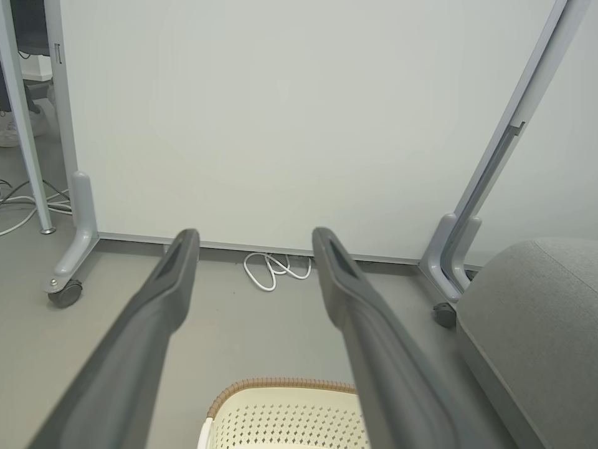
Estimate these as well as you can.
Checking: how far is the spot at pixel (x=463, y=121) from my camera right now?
721 mm.
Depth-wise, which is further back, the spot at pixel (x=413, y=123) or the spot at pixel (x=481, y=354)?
The spot at pixel (x=413, y=123).
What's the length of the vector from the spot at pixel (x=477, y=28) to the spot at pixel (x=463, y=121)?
189 mm.
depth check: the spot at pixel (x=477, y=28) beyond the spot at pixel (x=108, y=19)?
Yes.
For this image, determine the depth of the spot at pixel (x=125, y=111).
591 mm.
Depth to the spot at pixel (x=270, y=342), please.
663 mm.
